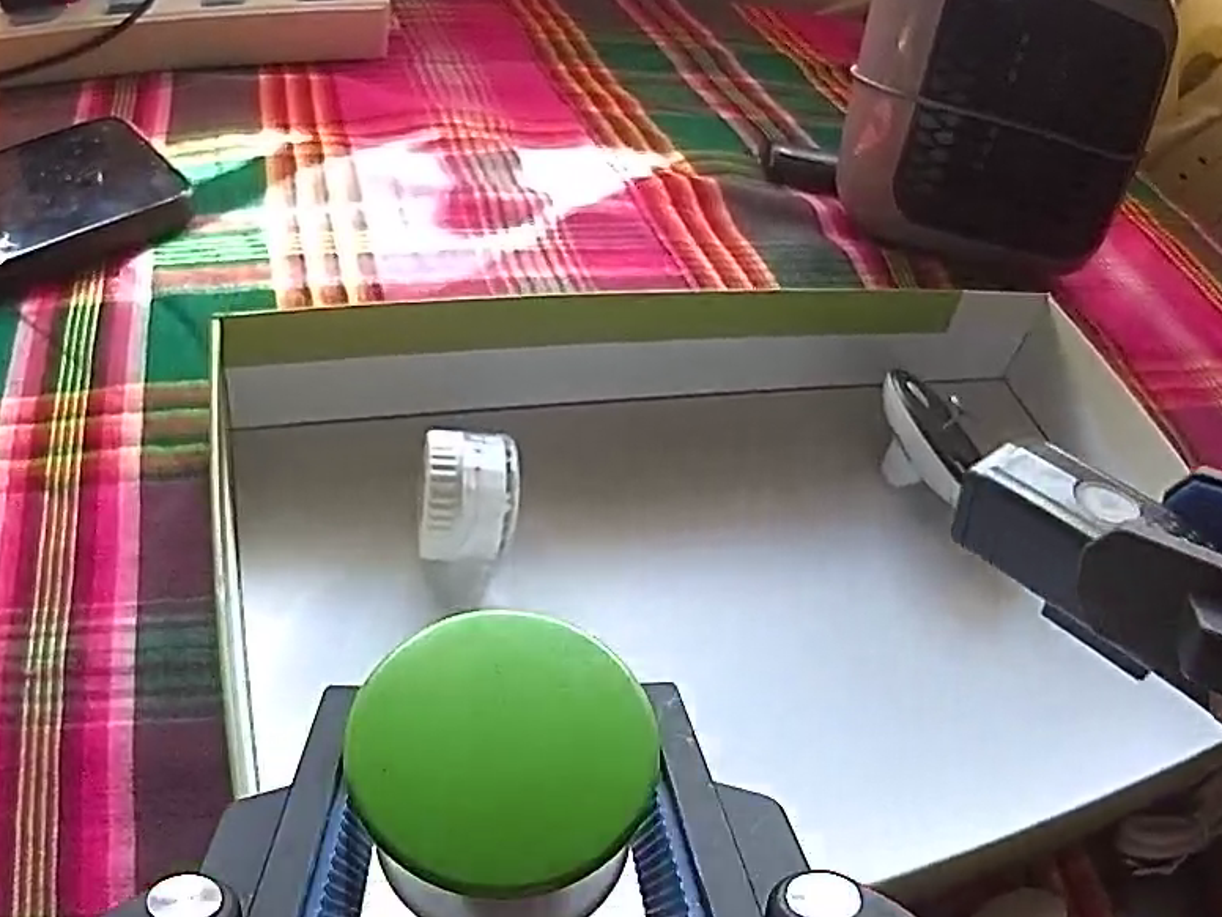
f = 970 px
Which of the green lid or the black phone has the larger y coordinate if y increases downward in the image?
the green lid

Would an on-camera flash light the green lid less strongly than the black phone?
no

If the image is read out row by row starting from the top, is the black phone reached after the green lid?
no

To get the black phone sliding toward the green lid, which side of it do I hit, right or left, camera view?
left

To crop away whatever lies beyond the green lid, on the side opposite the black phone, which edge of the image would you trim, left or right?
right

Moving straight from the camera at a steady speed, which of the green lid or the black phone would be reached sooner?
the green lid

